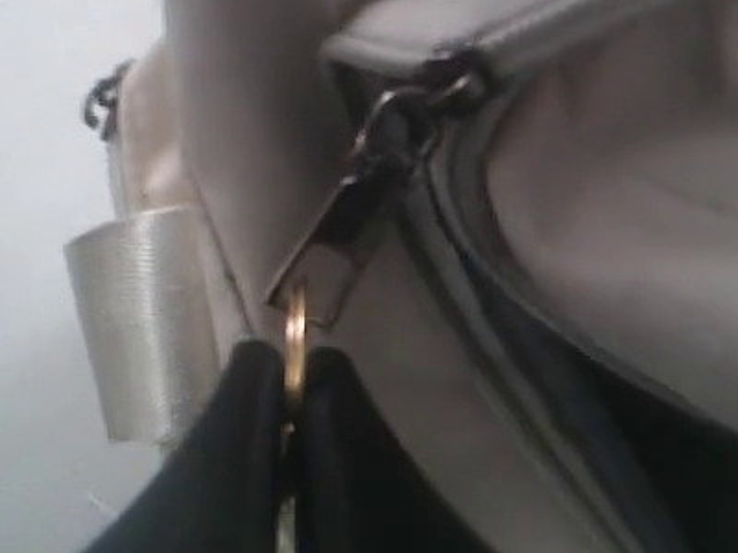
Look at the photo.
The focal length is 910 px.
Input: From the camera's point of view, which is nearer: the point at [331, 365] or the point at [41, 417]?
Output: the point at [331, 365]
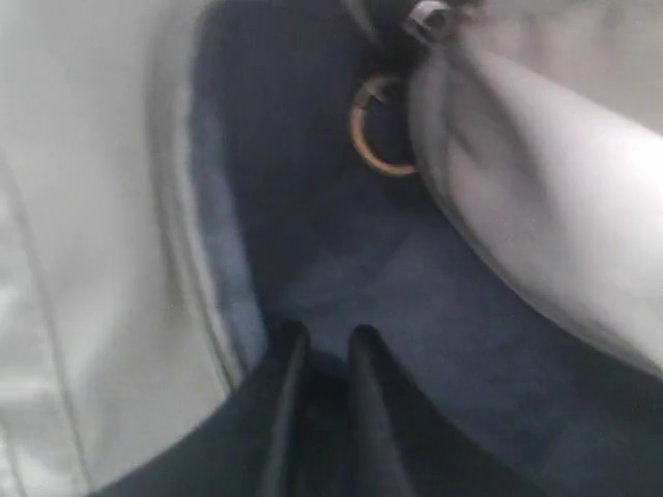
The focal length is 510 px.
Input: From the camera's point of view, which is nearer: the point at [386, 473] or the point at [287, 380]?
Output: the point at [386, 473]
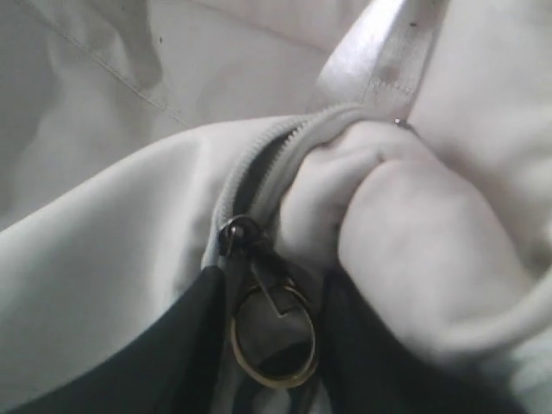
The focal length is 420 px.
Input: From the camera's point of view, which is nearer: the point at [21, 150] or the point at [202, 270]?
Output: the point at [202, 270]
